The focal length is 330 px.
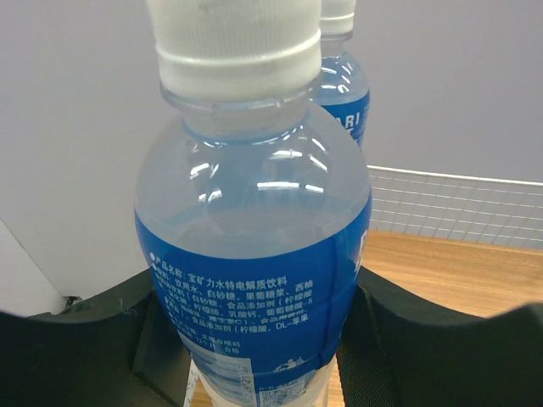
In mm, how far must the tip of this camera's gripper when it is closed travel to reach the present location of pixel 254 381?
67

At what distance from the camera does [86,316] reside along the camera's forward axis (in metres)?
0.065

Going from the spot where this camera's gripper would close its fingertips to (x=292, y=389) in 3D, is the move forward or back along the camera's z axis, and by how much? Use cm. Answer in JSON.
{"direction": "back", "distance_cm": 5.2}

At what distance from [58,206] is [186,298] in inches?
22.80

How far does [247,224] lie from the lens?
64 millimetres

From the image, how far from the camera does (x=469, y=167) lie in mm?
574

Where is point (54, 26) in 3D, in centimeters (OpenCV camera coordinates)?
(-24.4, -20.9, 38.1)

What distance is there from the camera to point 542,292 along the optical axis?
0.868 feet

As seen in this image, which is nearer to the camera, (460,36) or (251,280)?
(251,280)

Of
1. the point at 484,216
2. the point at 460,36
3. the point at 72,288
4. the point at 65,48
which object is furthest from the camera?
the point at 72,288

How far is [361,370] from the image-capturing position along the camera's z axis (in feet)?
0.272

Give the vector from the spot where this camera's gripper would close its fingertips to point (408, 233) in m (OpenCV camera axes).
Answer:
(0.137, 0.007, 0.163)

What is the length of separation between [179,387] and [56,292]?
0.737 meters

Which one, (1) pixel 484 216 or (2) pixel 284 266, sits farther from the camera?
(1) pixel 484 216

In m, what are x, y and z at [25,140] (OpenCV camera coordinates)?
(-0.339, -0.094, 0.465)

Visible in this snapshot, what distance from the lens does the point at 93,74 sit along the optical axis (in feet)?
1.375

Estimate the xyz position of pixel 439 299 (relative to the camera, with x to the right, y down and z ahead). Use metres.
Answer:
(0.137, 0.073, 0.260)

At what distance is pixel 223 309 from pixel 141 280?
39mm

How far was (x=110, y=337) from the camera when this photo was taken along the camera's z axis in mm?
62

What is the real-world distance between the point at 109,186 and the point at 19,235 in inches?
8.10

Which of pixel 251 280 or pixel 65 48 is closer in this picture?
pixel 251 280

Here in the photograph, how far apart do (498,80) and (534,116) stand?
10.3 cm

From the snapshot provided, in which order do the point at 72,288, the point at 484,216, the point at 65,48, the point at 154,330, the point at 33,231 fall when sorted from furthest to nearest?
the point at 72,288, the point at 33,231, the point at 65,48, the point at 484,216, the point at 154,330

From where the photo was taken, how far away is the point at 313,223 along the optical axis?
66 mm

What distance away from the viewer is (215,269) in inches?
2.49

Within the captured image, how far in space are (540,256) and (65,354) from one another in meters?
0.366

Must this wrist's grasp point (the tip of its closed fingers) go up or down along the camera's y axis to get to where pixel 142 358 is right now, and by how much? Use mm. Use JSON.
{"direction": "down", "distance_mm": 17}
